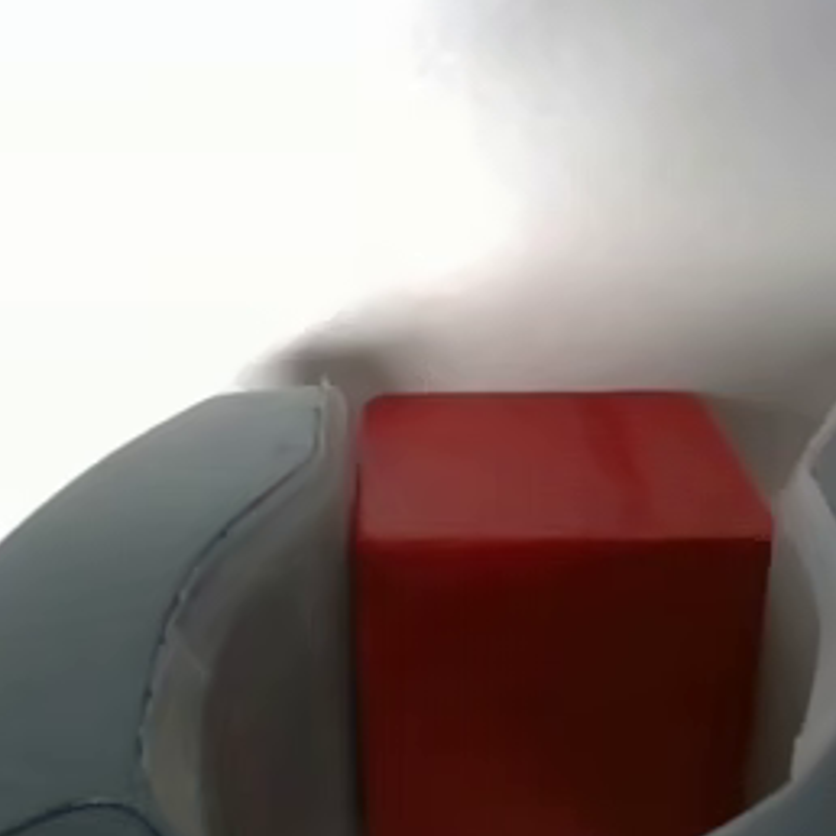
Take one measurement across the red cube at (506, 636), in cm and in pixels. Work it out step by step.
Actual span ≈ 3.6 cm
Endpoints: (358, 636), (759, 636)
Span in the image = 759 - 358 = 401 px
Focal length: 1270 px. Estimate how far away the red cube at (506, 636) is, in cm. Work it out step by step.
Depth = focal length · actual span / span in the image = 1270 · 3.6 / 401 = 11.4 cm
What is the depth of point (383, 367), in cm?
15.1
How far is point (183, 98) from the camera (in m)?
0.139
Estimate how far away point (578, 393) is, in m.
0.150
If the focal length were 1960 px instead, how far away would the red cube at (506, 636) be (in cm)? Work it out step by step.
Depth = focal length · actual span / span in the image = 1960 · 3.6 / 401 = 17.6 cm
